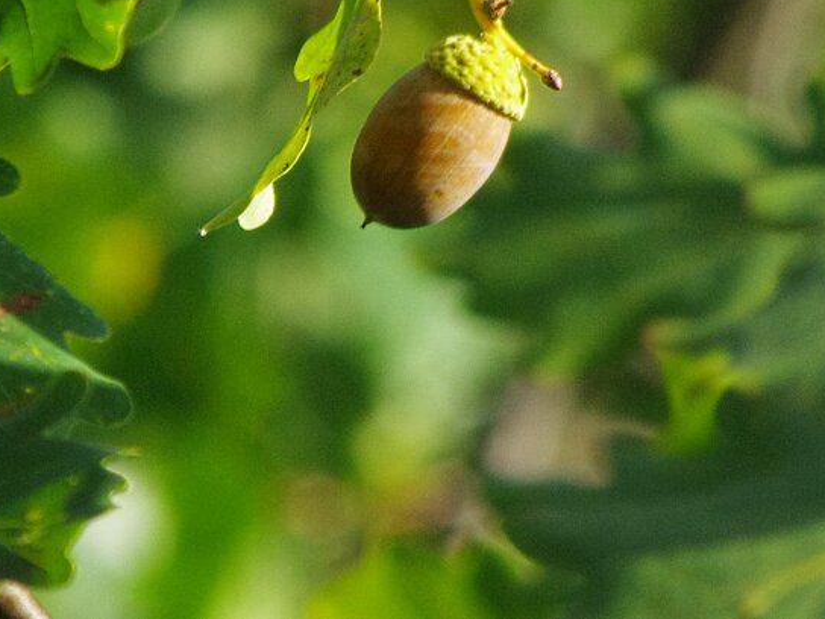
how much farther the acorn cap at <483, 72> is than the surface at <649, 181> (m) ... 0.090
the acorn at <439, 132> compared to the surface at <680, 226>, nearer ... surface at <680, 226>
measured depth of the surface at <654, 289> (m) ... 0.300
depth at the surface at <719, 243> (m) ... 0.302
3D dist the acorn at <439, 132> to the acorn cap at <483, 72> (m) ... 0.012
